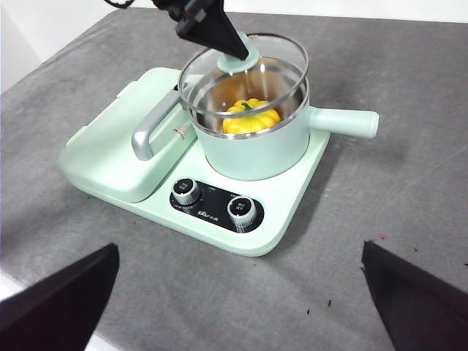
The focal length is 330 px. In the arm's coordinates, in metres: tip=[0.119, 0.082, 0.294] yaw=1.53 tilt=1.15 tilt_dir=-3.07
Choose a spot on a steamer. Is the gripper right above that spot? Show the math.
Steamer: at (257, 150)
Spot straight below the gripper: below the picture
Error right in the picture ≈ -0.018 m
Error up in the picture ≈ 0.229 m
Picture right, in the arm's axes = (cos(yaw), sin(yaw)) = (cos(1.53), sin(1.53)) = (0.041, 0.999)
Picture up, in the arm's axes = (-sin(yaw), cos(yaw)) = (-0.999, 0.041)
Move = error right × picture right + error up × picture up = -0.018 × (0.041, 0.999) + 0.229 × (-0.999, 0.041) = (-0.230, -0.009) m
Target = tip + move = (0.119, 0.082) + (-0.230, -0.009) = (-0.111, 0.073) m
Distance to move = √((-0.230)² + (-0.009)²) = 0.230 m
Lined up (within 0.02 m)? 0.230 ≥ 0.02, so no
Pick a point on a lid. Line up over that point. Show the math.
Lid: at (247, 66)
Spot straight below the gripper: below the picture
Error right in the picture ≈ -0.015 m
Error up in the picture ≈ 0.310 m
Picture right, in the arm's axes = (cos(yaw), sin(yaw)) = (cos(1.53), sin(1.53)) = (0.041, 0.999)
Picture up, in the arm's axes = (-sin(yaw), cos(yaw)) = (-0.999, 0.041)
Move = error right × picture right + error up × picture up = -0.015 × (0.041, 0.999) + 0.310 × (-0.999, 0.041) = (-0.310, -0.002) m
Target = tip + move = (0.119, 0.082) + (-0.310, -0.002) = (-0.191, 0.080) m
Distance to move = √((-0.310)² + (-0.002)²) = 0.310 m
Lined up to begin with (within 0.02 m)? 0.310 ≥ 0.02, so no
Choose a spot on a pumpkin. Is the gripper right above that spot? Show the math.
Pumpkin: at (251, 119)
Spot straight below the gripper: below the picture
Error right in the picture ≈ -0.019 m
Error up in the picture ≈ 0.252 m
Picture right, in the arm's axes = (cos(yaw), sin(yaw)) = (cos(1.53), sin(1.53)) = (0.041, 0.999)
Picture up, in the arm's axes = (-sin(yaw), cos(yaw)) = (-0.999, 0.041)
Move = error right × picture right + error up × picture up = -0.019 × (0.041, 0.999) + 0.252 × (-0.999, 0.041) = (-0.253, -0.009) m
Target = tip + move = (0.119, 0.082) + (-0.253, -0.009) = (-0.134, 0.073) m
Distance to move = √((-0.253)² + (-0.009)²) = 0.253 m
Lined up (within 0.02 m)? 0.253 ≥ 0.02, so no
